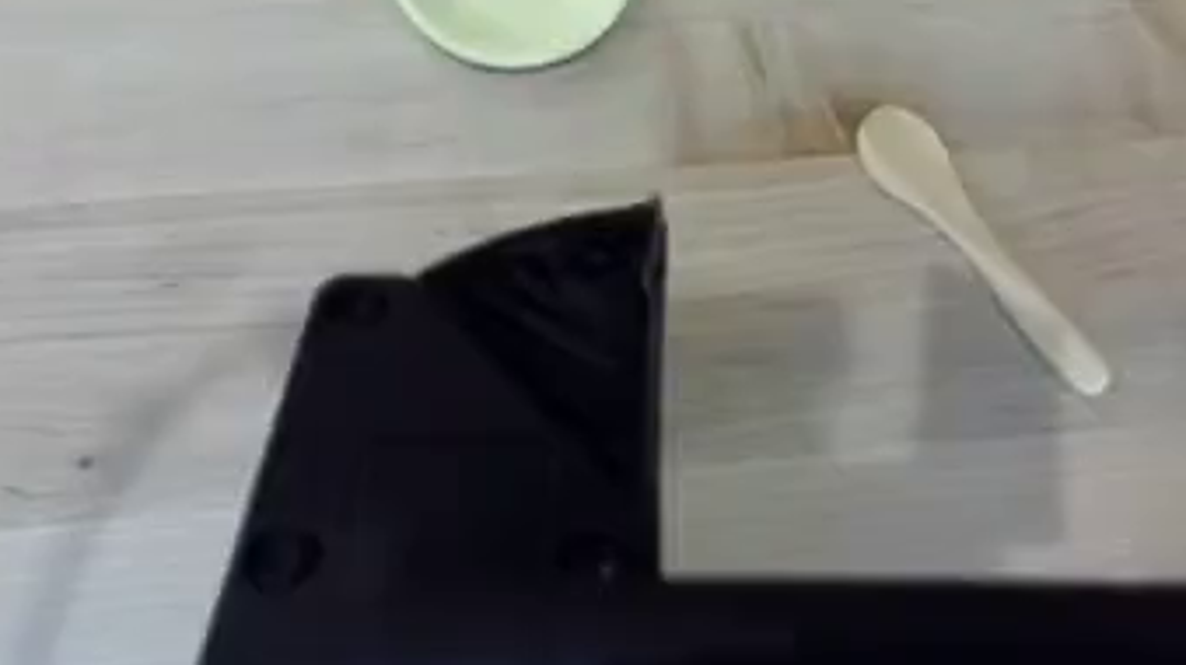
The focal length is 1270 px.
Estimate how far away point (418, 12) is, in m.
0.390
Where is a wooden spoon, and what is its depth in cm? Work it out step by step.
Position in the image: (897, 145)
Opposite edges: (869, 118), (1108, 368)
Size in the image = √((1108 − 869)² + (368 − 118)²) = 346 px
Actual size ≈ 10.9 cm
Depth = focal length × actual size / size in the image = 1270 × 10.9 / 346 = 40.0 cm
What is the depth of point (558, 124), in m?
0.399
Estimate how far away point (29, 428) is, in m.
0.365
